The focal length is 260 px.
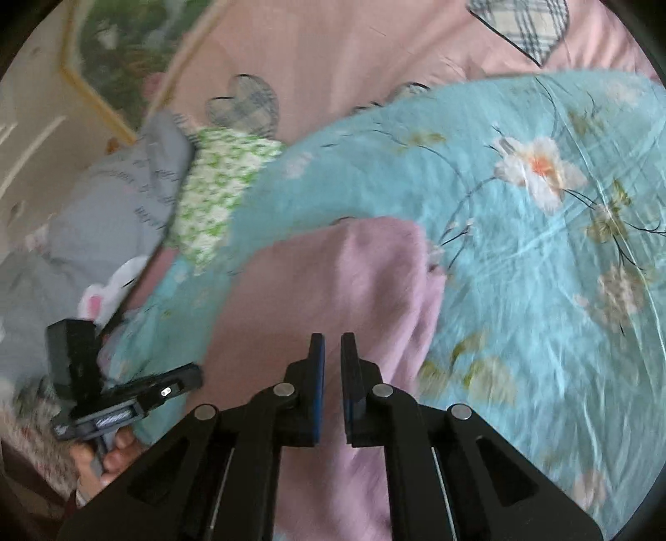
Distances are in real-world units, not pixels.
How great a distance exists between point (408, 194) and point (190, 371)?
0.983 ft

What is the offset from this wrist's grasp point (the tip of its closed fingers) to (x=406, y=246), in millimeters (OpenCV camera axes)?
(57, -60, 63)

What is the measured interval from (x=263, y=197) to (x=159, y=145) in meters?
0.460

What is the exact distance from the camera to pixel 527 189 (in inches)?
7.80

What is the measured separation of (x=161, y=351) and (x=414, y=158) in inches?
24.37

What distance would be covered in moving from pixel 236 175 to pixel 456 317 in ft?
1.919

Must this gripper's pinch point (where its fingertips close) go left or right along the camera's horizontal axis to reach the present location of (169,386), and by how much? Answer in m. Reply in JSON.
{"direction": "left", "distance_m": 0.140}

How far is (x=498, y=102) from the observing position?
0.811 feet

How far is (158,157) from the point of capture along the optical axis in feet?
1.859

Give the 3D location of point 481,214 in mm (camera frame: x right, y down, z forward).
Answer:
(154, -64, 222)

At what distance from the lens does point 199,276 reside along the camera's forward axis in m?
0.568

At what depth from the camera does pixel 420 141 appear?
11.88 inches

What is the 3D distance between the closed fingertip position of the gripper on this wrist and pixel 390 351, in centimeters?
3.5

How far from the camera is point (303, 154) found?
477 mm

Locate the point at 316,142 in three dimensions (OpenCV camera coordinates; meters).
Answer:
(-0.029, -0.275, 0.469)

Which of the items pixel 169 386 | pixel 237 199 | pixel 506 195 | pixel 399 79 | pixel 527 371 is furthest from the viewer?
pixel 237 199

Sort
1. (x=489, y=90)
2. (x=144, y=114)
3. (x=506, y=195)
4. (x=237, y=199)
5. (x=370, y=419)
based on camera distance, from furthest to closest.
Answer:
(x=144, y=114) → (x=237, y=199) → (x=489, y=90) → (x=506, y=195) → (x=370, y=419)

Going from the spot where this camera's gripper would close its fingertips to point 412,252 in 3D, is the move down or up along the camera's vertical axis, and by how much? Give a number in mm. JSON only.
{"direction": "up", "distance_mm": 55}

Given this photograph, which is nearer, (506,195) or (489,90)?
(506,195)

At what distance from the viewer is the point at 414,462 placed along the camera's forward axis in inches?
1.91

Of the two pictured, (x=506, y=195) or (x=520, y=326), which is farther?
(x=506, y=195)

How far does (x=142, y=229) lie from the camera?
526 millimetres

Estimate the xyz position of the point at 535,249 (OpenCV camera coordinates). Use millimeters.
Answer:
(185, -24, 173)

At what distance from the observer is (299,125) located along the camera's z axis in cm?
52.9

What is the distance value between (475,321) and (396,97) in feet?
1.403

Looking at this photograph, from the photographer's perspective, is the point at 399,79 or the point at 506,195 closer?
the point at 506,195

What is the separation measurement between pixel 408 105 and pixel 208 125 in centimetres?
56.1
